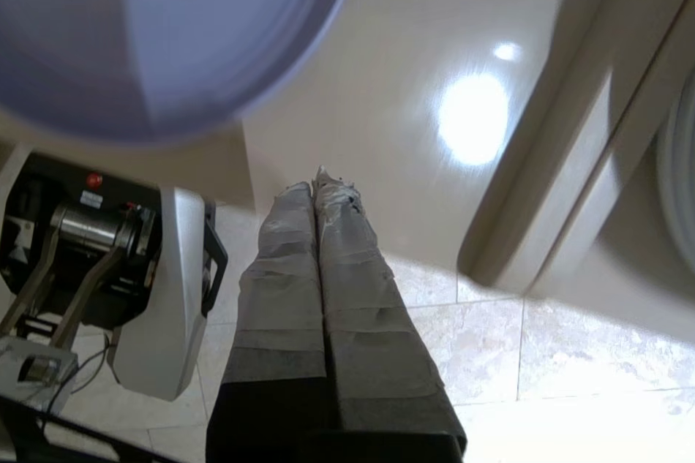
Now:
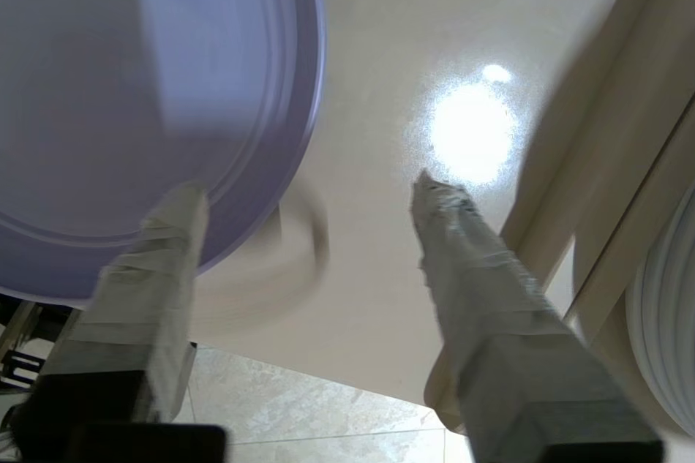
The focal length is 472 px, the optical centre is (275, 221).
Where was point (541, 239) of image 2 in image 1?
[572, 95]
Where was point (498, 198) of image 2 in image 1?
[529, 64]
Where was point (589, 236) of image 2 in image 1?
[620, 82]
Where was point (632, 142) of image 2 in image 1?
out of view
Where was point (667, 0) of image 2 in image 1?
out of view
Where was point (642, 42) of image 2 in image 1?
out of view
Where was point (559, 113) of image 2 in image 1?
out of view
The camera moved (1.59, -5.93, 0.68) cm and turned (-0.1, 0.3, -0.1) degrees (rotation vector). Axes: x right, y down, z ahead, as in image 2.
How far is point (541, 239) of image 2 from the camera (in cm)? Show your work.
Same point in image 1: (572, 95)
Lens distortion: small
With the camera's turn undone = (572, 95) rotated by (0.1, -0.3, 0.1) degrees = (569, 95)
Parallax in y = 95 − 239 = -144 px
Pixels from centre = 95 − 221 = -126 px
Depth = (focal length × move down − pixels from centre × move ahead) ÷ parallax = (472 × (-5.93) − (-126) × 0.68) ÷ (-144) = (-2798.96 − (-85.68)) ÷ (-144) = -2713.28 ÷ (-144) = 18.8 cm
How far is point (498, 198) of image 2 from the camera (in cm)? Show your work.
Same point in image 1: (529, 64)
Lens distortion: small
With the camera's turn undone = (529, 64) rotated by (0.1, -0.3, 0.1) degrees = (526, 64)
Parallax in y = 64 − 198 = -134 px
Pixels from centre = 64 − 221 = -157 px
Depth = (focal length × move down − pixels from centre × move ahead) ÷ parallax = (472 × (-5.93) − (-157) × 0.68) ÷ (-134) = (-2798.96 − (-106.76)) ÷ (-134) = -2692.2 ÷ (-134) = 20.1 cm
